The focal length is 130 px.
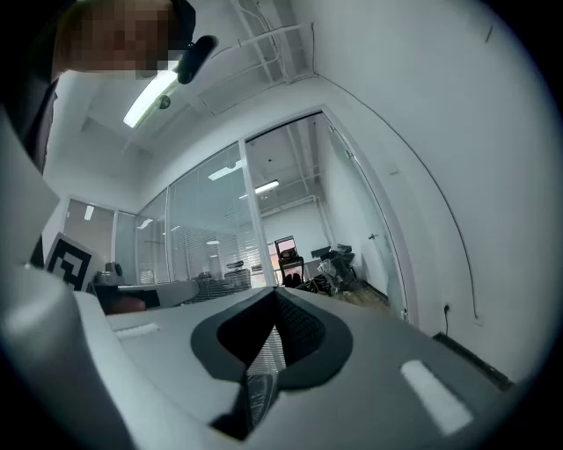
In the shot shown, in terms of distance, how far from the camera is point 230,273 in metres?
1.119

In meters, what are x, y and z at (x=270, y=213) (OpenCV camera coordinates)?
(-0.331, -0.427, 5.310)

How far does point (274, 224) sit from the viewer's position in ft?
17.814

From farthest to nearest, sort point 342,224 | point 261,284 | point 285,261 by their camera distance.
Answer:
1. point 342,224
2. point 285,261
3. point 261,284

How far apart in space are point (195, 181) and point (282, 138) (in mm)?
2478

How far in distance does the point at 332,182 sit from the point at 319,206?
5.971 ft

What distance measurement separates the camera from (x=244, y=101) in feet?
5.001

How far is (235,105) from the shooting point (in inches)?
61.57

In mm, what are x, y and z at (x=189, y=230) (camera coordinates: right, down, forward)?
(-1032, 81, 1375)

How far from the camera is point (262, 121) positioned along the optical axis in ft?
4.360

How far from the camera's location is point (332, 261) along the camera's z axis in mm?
2736

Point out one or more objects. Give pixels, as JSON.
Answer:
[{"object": "glass door", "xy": [376, 223]}]

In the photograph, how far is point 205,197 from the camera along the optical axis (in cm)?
137.7

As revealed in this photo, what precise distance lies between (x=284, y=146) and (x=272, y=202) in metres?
2.492

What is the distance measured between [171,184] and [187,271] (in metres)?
1.360

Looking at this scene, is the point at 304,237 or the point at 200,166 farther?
the point at 304,237

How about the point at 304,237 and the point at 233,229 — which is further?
the point at 304,237

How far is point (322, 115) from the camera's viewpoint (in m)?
1.214
